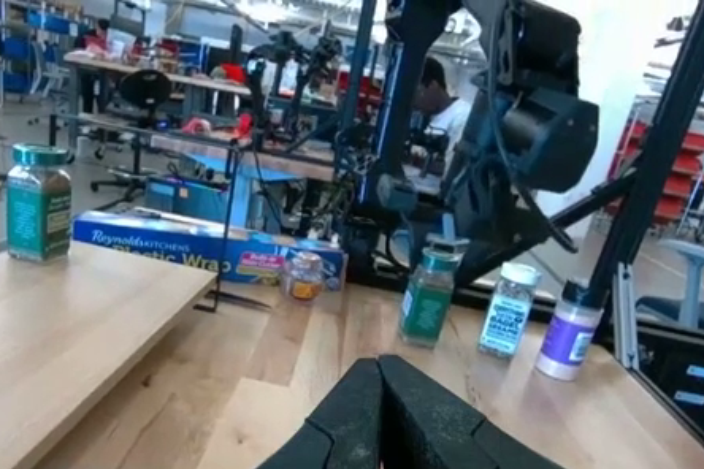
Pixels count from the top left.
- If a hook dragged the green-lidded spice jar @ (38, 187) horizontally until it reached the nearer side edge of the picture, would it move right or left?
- left
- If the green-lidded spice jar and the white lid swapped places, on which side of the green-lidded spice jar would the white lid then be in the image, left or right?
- left
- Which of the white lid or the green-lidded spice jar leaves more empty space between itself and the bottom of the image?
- the green-lidded spice jar
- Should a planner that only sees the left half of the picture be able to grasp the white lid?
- no
